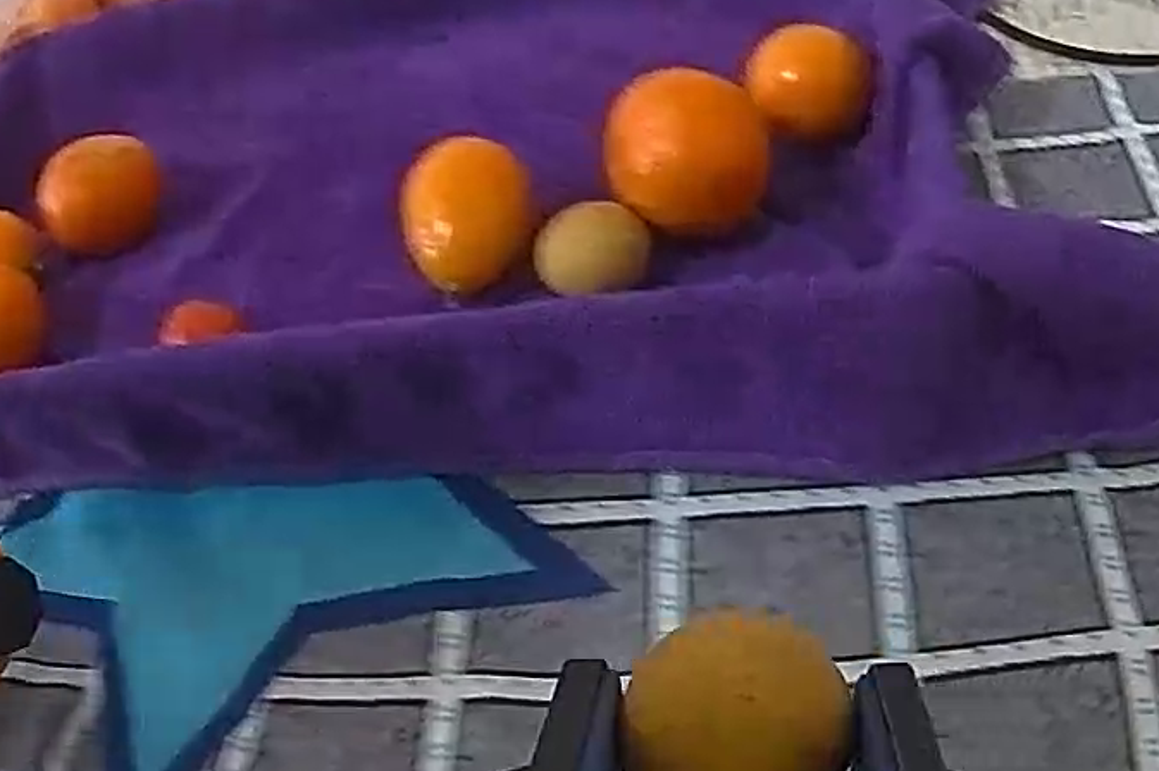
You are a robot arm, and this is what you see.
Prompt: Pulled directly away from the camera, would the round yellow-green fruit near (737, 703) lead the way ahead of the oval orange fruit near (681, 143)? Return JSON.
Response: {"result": "no"}

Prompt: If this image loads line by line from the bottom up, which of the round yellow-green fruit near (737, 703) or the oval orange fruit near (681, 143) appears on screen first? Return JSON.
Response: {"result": "the round yellow-green fruit"}

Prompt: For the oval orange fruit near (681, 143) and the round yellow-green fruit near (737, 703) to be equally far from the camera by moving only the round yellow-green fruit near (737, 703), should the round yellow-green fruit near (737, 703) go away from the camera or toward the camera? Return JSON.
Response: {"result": "away from the camera"}

